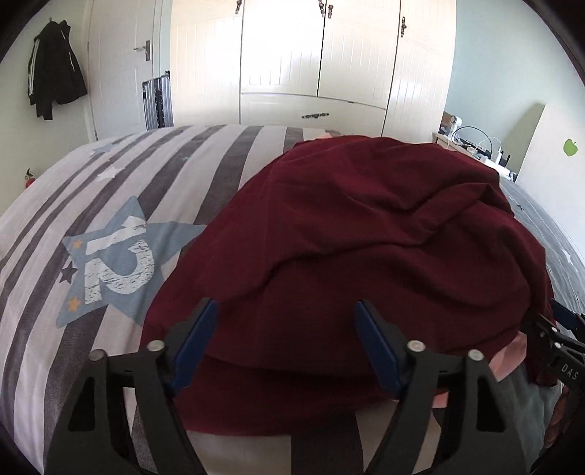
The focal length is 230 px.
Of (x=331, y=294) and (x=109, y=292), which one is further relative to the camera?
(x=109, y=292)

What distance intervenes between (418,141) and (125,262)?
1.502m

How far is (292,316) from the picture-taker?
10.9 centimetres

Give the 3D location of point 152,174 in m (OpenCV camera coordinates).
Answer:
(-0.208, -0.101, 0.295)

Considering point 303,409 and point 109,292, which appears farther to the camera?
point 109,292

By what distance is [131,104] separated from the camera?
1.336 meters

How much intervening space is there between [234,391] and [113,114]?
2.353m

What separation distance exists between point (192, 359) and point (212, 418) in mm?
56

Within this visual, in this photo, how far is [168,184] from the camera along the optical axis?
0.275 meters

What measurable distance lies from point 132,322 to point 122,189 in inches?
9.05

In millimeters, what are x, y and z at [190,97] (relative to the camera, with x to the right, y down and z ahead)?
(-521, -773, 966)

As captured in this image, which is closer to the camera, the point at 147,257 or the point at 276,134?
the point at 147,257

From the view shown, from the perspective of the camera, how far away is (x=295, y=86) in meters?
0.968

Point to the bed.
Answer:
(73, 205)

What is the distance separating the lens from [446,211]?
146 mm

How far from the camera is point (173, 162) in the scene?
12.80 inches

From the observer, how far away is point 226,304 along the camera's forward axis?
116 millimetres

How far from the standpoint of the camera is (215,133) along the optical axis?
450mm
